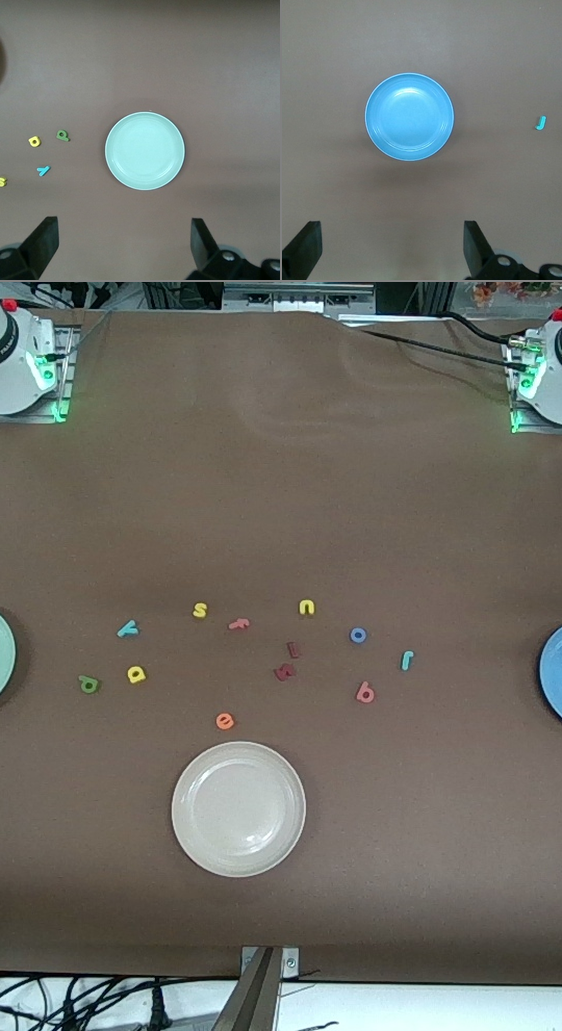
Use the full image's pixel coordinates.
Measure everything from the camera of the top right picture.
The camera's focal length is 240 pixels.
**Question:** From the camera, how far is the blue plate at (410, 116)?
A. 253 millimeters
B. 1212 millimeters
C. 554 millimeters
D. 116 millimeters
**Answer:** C. 554 millimeters

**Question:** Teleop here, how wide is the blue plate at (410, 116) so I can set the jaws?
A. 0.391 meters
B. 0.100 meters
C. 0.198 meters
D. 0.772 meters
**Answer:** C. 0.198 meters

